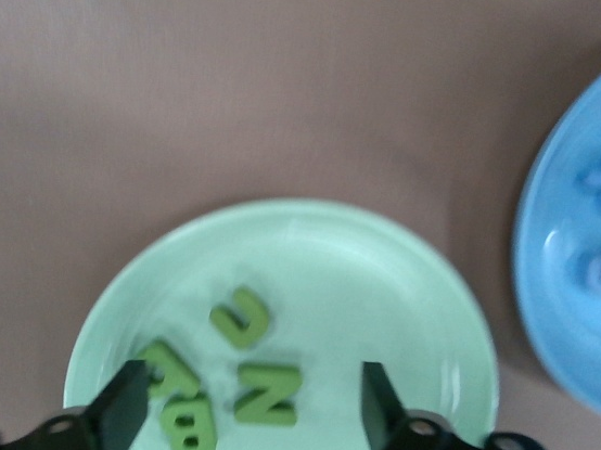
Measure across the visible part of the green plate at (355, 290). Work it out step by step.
Physical span ≈ 18.4 cm
Opposite edges: (76, 343), (490, 343)
Span in the image = 490 − 76 = 414 px
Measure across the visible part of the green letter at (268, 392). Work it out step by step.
Physical span ≈ 2.9 cm
Opposite edges: (266, 423), (270, 366)
Span in the image = √((270 − 266)² + (423 − 366)²) = 57 px
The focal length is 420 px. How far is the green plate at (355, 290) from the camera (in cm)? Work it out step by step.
Distance = focal length × physical span / span in the image = 420 × 18.4 / 414 = 18.7 cm
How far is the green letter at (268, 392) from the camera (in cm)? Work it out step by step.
Distance = focal length × physical span / span in the image = 420 × 2.9 / 57 = 21.4 cm
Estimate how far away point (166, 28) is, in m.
0.185
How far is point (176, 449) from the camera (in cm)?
20.7
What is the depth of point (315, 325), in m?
0.208
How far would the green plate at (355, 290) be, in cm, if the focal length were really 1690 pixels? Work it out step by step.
Distance = focal length × physical span / span in the image = 1690 × 18.4 / 414 = 75.1 cm
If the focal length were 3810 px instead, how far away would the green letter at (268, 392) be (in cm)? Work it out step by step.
Distance = focal length × physical span / span in the image = 3810 × 2.9 / 57 = 193.8 cm
